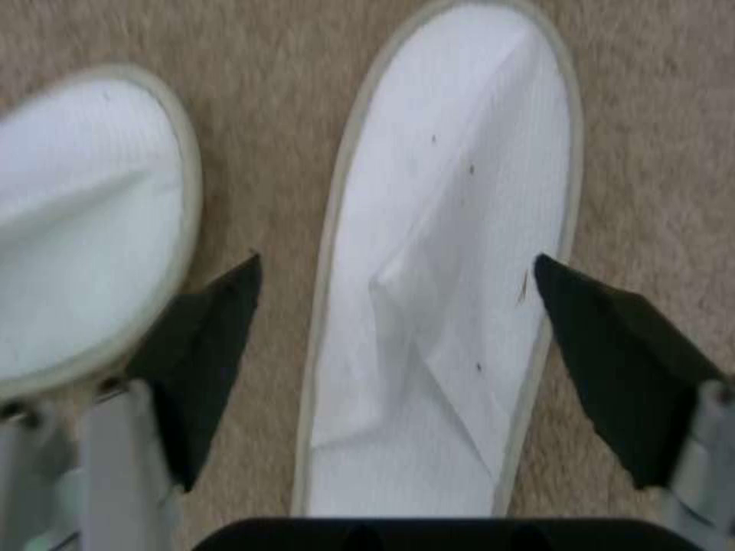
The z-distance from the camera to the spot at (674, 239) is 16.1 centimetres.
Looking through the camera, the spot at (510, 504) is about 15.8 centimetres away.
In camera coordinates, the spot at (670, 109) has a depth of 16.8 centimetres.
The distance from the camera to the spot at (183, 190) comes out to 17.2 centimetres.
The straight-line distance between the spot at (257, 347) and the spot at (183, 190) is 6.5 centimetres.
From the lens, the spot at (132, 102) is about 16.9 centimetres away.
The real-world distance between the spot at (609, 195) and the spot at (674, 239) is approximately 3.0 centimetres.
